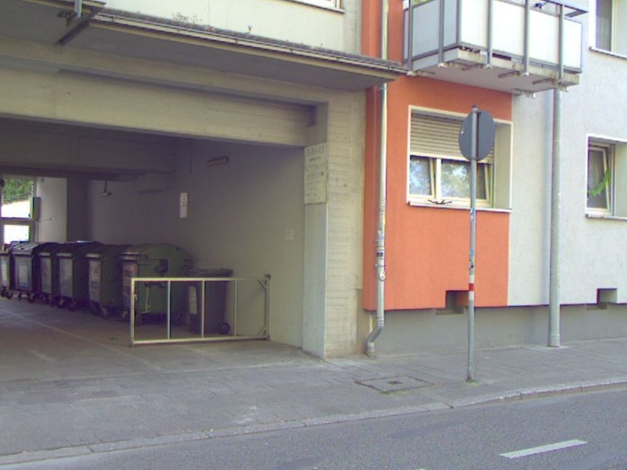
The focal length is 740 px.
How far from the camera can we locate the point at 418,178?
11458 millimetres

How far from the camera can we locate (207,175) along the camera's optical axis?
521 inches

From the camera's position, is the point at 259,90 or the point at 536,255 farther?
the point at 536,255

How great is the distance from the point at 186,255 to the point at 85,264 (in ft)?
9.64

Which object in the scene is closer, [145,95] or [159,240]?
[145,95]

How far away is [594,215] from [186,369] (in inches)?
321

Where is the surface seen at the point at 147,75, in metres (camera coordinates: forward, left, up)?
(8.87, 2.02, 1.85)

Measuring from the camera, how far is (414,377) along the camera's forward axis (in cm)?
887

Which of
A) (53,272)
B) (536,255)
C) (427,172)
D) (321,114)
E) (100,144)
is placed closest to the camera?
(321,114)

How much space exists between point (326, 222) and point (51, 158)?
5.83 meters

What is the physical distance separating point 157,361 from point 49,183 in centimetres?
1231

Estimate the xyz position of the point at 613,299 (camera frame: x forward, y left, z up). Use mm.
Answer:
(13944, -5356, -1119)

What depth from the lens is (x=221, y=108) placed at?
9.82m

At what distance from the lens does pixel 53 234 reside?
19.2 m

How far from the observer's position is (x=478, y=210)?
11.6 m

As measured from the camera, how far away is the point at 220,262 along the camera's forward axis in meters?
12.5

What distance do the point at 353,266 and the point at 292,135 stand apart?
1961 millimetres

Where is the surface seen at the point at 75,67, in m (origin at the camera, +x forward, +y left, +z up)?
(8.66, 2.84, 1.92)

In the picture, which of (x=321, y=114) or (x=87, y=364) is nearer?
(x=87, y=364)

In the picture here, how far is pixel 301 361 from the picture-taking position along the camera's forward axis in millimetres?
9548

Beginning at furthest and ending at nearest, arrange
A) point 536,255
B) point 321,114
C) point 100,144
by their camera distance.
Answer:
point 100,144
point 536,255
point 321,114

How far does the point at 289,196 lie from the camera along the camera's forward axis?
1110 centimetres

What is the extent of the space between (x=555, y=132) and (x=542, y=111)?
0.50 m
